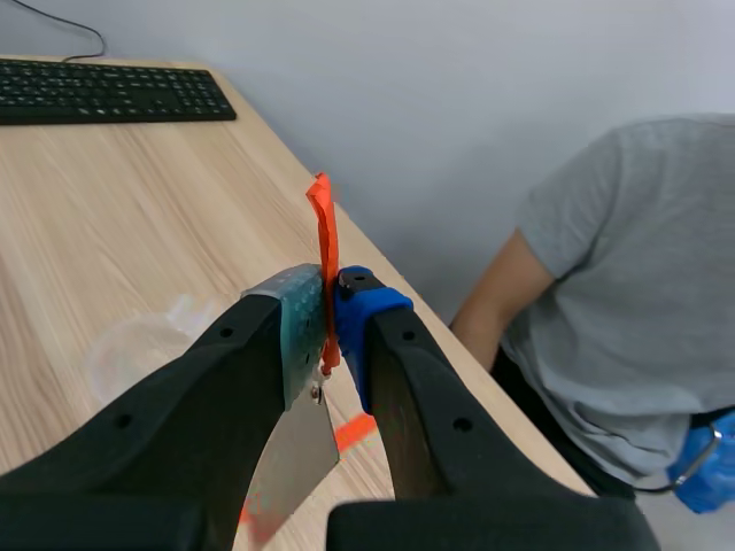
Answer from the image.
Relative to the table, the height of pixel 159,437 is 32.7 cm.
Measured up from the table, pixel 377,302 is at 32.3 cm.
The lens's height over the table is 39.5 cm.
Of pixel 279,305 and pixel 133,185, pixel 133,185 is lower.
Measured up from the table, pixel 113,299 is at 0.0 cm.
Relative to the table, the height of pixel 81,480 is 33.0 cm.
